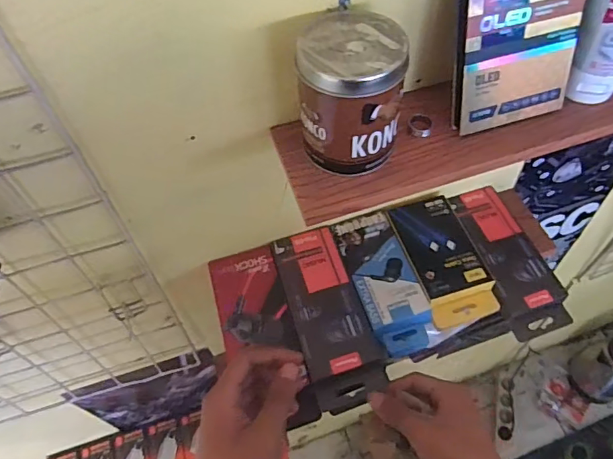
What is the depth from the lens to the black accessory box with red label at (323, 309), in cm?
49.7
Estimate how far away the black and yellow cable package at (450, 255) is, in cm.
53.6
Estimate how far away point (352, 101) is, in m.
0.315
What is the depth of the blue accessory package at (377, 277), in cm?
52.8
